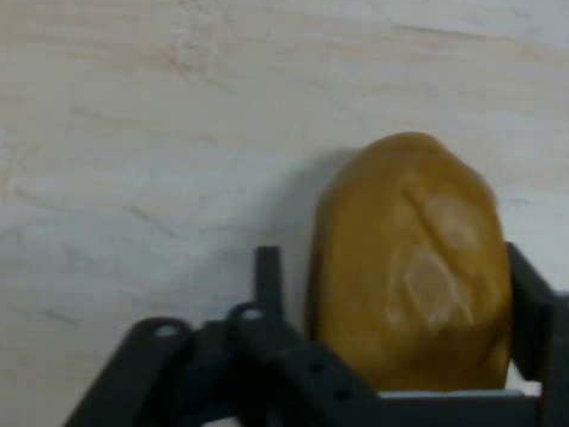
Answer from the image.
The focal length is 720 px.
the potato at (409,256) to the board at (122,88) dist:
0.096m
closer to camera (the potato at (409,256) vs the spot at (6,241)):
the potato at (409,256)
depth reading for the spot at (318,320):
0.170m
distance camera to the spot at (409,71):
0.215m
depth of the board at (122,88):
0.206m
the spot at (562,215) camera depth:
0.212m
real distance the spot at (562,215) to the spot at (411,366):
0.080m
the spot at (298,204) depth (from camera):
0.205m
